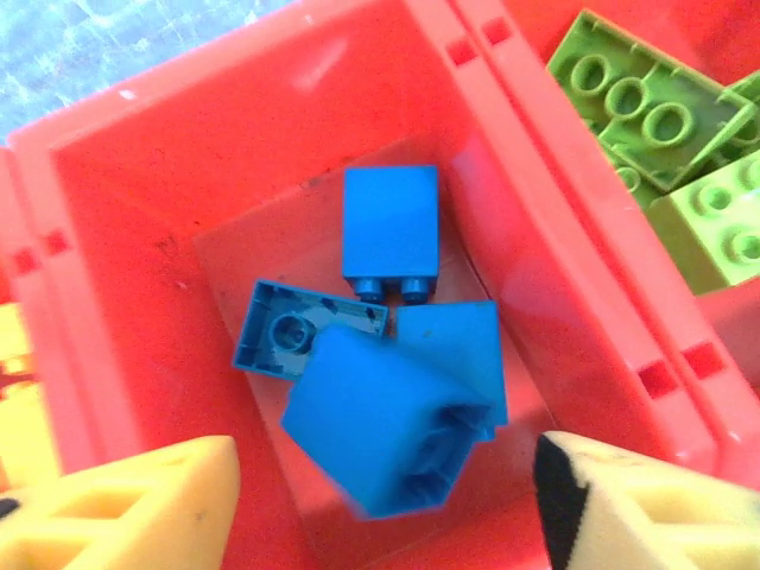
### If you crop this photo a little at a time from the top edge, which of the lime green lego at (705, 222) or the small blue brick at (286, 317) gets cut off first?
the lime green lego

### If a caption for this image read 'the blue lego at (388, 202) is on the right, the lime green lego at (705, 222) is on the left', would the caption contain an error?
yes

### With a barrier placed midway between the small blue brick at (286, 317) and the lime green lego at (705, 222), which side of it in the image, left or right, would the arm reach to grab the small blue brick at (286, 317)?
left

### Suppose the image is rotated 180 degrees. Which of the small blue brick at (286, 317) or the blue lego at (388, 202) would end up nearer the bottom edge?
the blue lego

